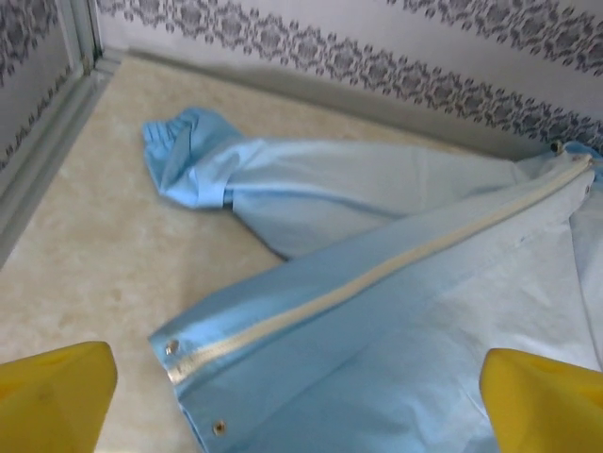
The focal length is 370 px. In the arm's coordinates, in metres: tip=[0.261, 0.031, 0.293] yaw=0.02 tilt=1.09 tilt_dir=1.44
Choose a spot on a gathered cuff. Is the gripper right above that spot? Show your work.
Gathered cuff: pixel (174, 156)
Where the gripper would land: (208, 444)
Error right in the picture ≈ -0.081 m
Error up in the picture ≈ 0.297 m
Picture right, in the arm's axes = (cos(yaw), sin(yaw)) = (cos(0.02), sin(0.02)) = (1.000, 0.020)
Picture up, in the arm's axes = (-sin(yaw), cos(yaw)) = (-0.020, 1.000)
Move = error right × picture right + error up × picture up = -0.081 × (1.000, 0.020) + 0.297 × (-0.020, 1.000) = (-0.087, 0.295) m
Target = tip + move = (0.261, 0.031) + (-0.087, 0.295) = (0.174, 0.326) m
Length of the move = √((-0.087)² + 0.295²) = 0.308 m
Lined up (within 0.02 m)? 0.308 ≥ 0.02, so no
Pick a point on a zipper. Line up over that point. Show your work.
Zipper: pixel (377, 274)
Where the gripper would land: (208, 444)
Error right in the picture ≈ 0.159 m
Error up in the picture ≈ 0.171 m
Picture right, in the arm's axes = (cos(yaw), sin(yaw)) = (cos(0.02), sin(0.02)) = (1.000, 0.020)
Picture up, in the arm's axes = (-sin(yaw), cos(yaw)) = (-0.020, 1.000)
Move = error right × picture right + error up × picture up = 0.159 × (1.000, 0.020) + 0.171 × (-0.020, 1.000) = (0.156, 0.174) m
Target = tip + move = (0.261, 0.031) + (0.156, 0.174) = (0.417, 0.205) m
Length of the move = √(0.156² + 0.174²) = 0.234 m
Lined up before moving (within 0.02 m)? 0.234 ≥ 0.02, so no
